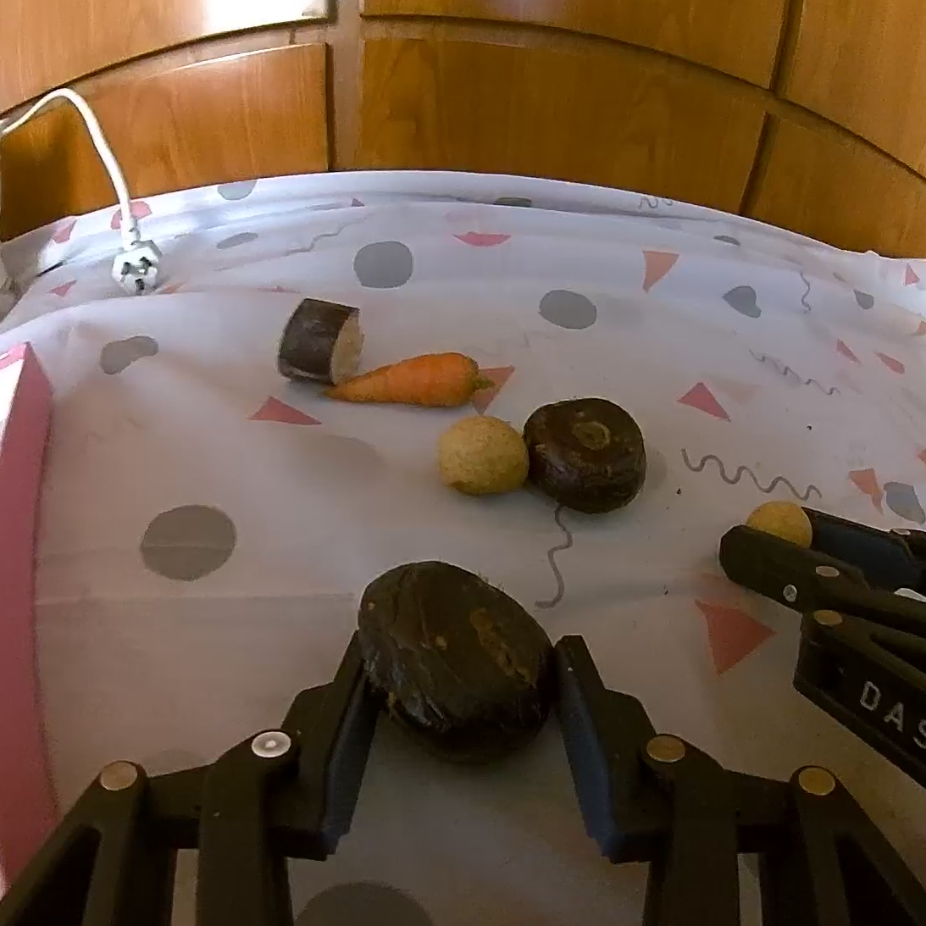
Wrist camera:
which one closer to camera, the carrot or the pink-rimmed tray?
Answer: The pink-rimmed tray.
How wide is the dark brown round fruit, for grasping purposes?
Answer: 4.7 centimetres.
From the camera, how far is the dark brown round fruit?
Answer: 9.6 centimetres.
